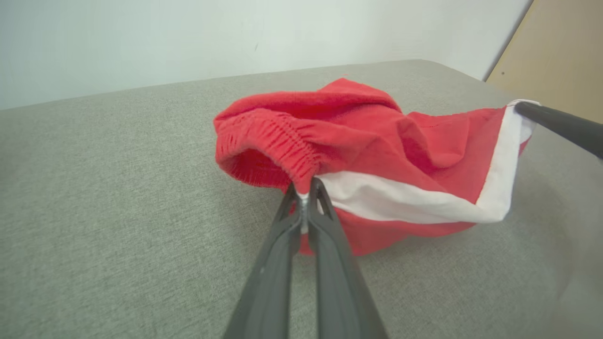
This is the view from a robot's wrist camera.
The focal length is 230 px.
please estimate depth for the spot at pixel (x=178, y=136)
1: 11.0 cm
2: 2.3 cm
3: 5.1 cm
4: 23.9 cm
4
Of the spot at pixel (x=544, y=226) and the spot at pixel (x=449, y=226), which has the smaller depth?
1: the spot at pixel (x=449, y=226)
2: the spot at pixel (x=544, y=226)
1
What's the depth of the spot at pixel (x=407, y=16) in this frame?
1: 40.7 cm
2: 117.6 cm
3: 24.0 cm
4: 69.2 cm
4
